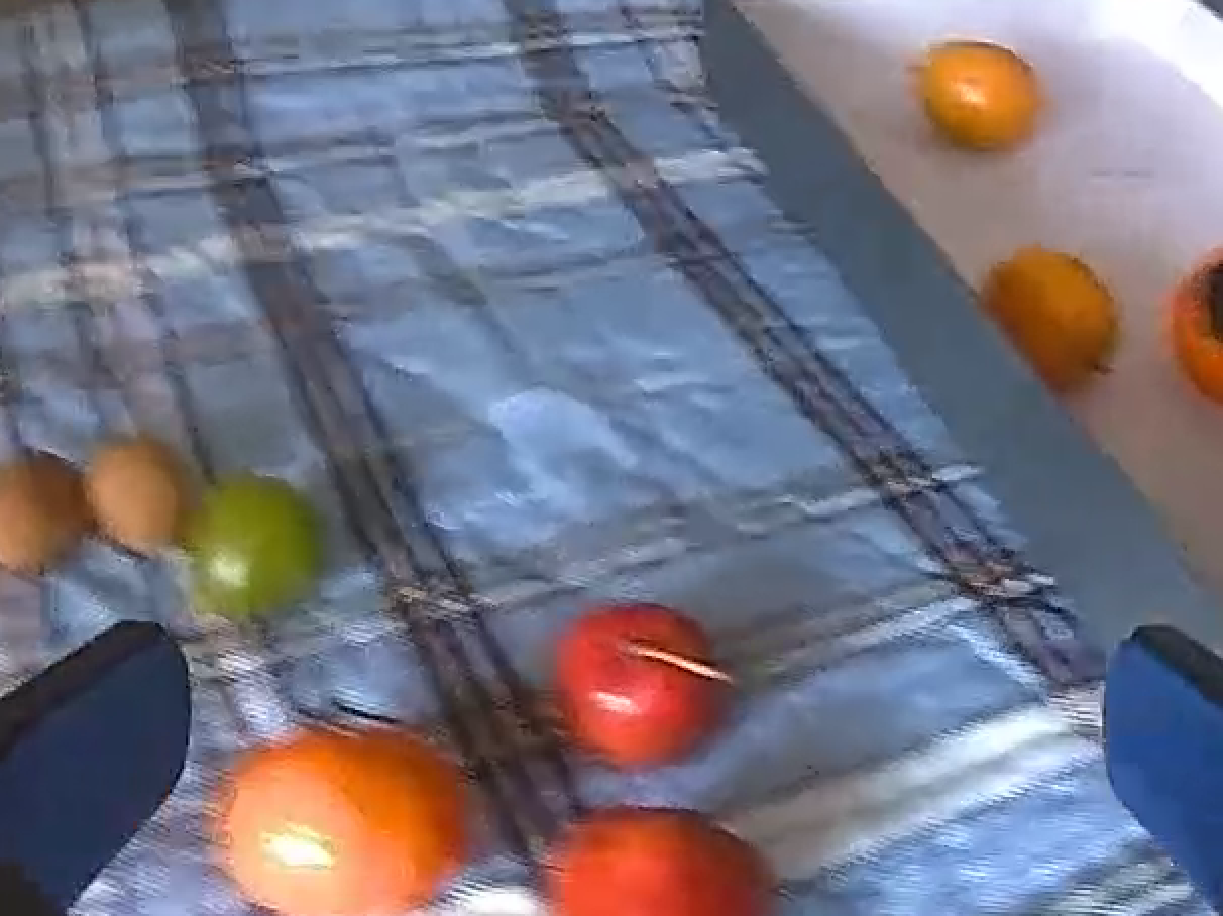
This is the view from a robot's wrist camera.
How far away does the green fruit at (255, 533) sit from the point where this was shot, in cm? 28.3 centimeters.
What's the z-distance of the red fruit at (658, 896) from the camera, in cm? 21.2 centimeters.
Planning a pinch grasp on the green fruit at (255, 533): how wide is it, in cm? 2.6 centimeters.
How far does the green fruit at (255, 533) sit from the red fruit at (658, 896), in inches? 4.5 inches.
